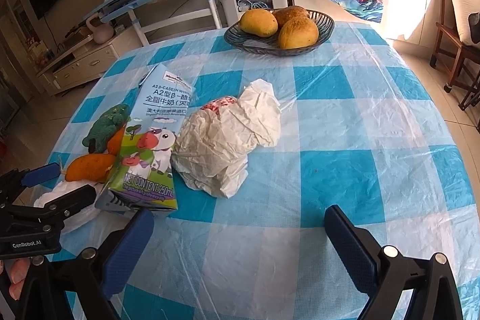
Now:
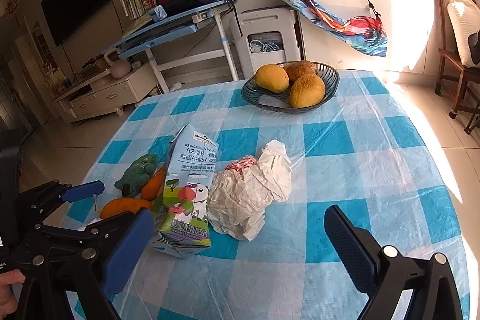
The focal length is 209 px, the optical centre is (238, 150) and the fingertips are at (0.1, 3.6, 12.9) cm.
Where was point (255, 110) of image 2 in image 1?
[239, 54]
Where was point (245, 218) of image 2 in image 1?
[221, 168]
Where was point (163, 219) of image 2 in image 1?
[116, 174]
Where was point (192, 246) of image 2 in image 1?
[154, 209]
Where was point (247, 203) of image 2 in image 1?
[224, 147]
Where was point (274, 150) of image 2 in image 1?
[259, 89]
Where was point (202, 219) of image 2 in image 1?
[164, 173]
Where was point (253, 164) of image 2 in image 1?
[232, 102]
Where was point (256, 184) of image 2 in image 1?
[236, 125]
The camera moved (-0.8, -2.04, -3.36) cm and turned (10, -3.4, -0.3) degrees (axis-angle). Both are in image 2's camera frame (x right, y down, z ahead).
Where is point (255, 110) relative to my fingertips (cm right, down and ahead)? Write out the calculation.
Match in image 1: (239, 54)
Lens distortion: too large to triangulate
Estimated depth ≈ 30.0 cm
Right of the camera ≈ 2.6 cm
Down from the camera ≈ -5.9 cm
From the fingertips = (right, down, depth) − fingertips = (2.6, -5.9, 30.0) − (0.1, 3.6, 12.9) = (2.5, -9.5, 17.1) cm
Is that point where the fingertips would close? no
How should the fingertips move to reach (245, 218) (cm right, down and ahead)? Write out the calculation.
Match in image 1: (221, 168)
Lens distortion: too large to triangulate
Estimated depth ≈ 15.6 cm
Right of the camera = (x − centre x) × depth / focal length = (245 − 238) × 15.6 / 209 = 0.5 cm
Down from the camera = (y − centre y) × depth / focal length = (218 − 150) × 15.6 / 209 = 5.1 cm
From the fingertips = (right, down, depth) − fingertips = (0.5, 5.1, 15.6) − (0.1, 3.6, 12.9) = (0.4, 1.5, 2.7) cm
Is that point where the fingertips would close? no
